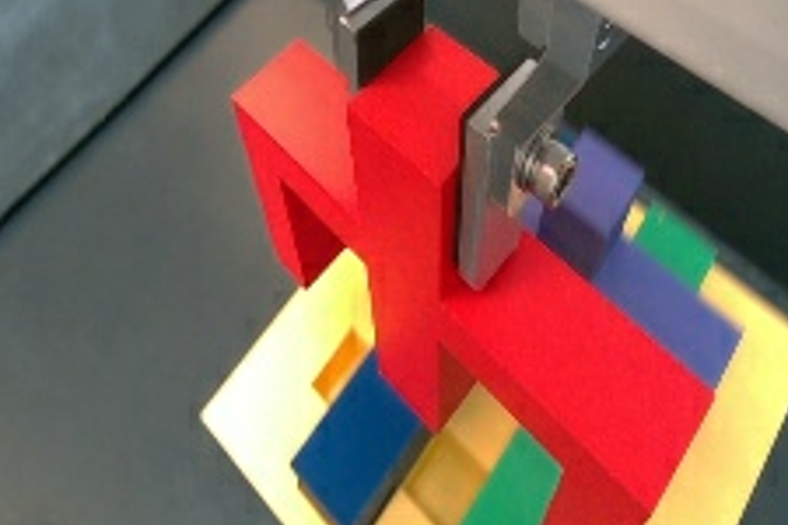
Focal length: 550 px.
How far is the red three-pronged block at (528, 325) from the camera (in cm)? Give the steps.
Physical span: about 16.0 cm
Edges: (286, 54), (668, 482)
Apparent span = sqrt((668 - 286)^2 + (482 - 54)^2) = 574 px
Depth = focal length * physical span / apparent span = 550 * 16.0 / 574 = 15.3 cm
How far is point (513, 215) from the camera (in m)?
0.134
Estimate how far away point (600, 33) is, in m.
0.100
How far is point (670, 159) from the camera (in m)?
0.380
